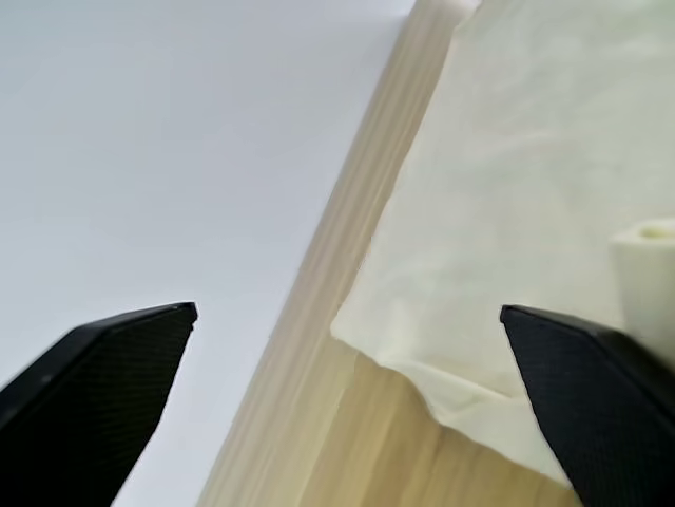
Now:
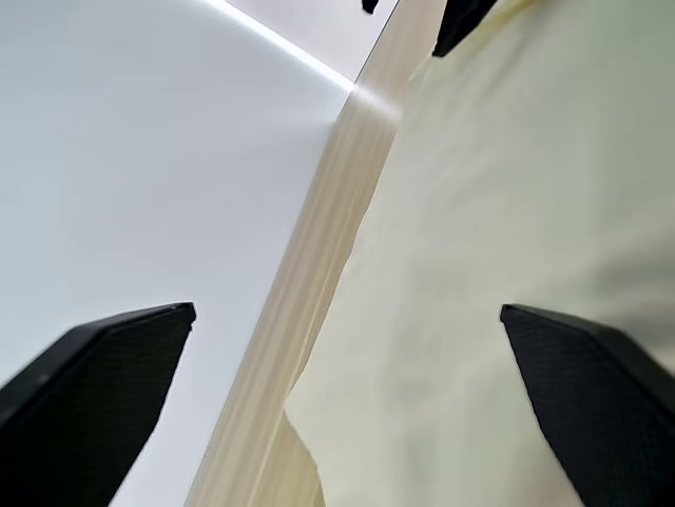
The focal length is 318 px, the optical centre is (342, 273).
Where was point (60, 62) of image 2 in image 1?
out of view
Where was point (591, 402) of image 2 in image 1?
on the gripper
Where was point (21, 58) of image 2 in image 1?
out of view
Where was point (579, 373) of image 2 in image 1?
on the gripper
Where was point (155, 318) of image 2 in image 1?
on the gripper
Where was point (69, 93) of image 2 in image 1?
out of view
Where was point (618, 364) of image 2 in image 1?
on the gripper
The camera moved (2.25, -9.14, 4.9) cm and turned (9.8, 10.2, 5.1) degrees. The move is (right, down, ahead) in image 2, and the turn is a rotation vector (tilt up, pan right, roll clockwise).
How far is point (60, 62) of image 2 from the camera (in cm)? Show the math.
Match in image 1: out of view, so can't triangulate
Estimated depth ~ 54.4 cm
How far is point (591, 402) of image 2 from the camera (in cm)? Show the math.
Match in image 1: it moves with the camera, so can't triangulate
Estimated depth ~ 6.3 cm
